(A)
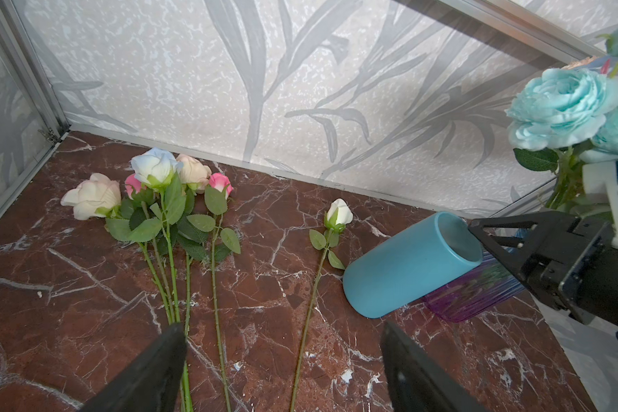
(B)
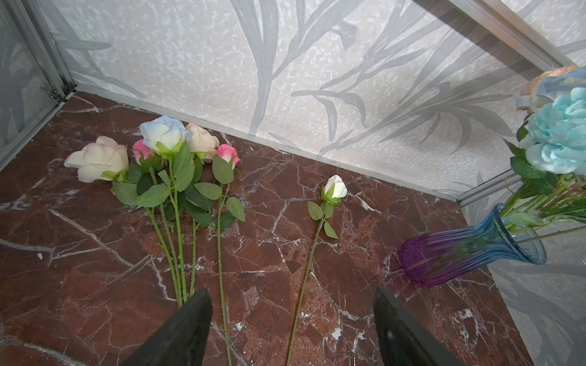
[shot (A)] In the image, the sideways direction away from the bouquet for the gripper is left.
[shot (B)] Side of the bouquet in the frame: left.
